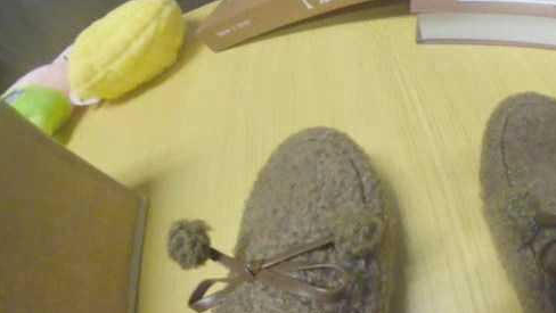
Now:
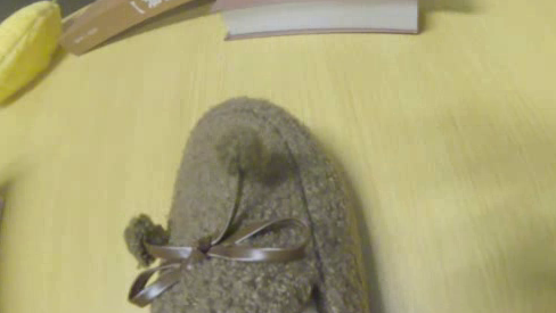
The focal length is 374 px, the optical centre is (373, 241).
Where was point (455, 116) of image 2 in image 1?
out of view
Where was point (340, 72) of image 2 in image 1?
[552, 82]
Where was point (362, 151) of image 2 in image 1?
out of view
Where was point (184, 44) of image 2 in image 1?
[364, 44]
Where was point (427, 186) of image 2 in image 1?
out of view
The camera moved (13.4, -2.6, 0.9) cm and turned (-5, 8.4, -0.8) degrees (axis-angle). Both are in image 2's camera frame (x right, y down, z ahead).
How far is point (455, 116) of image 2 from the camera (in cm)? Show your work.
Match in image 1: out of view, so can't triangulate
Estimated depth ≈ 23.0 cm
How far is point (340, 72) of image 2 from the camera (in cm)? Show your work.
Match in image 1: (552, 82)
Lens distortion: too large to triangulate
Estimated depth ≈ 24.9 cm
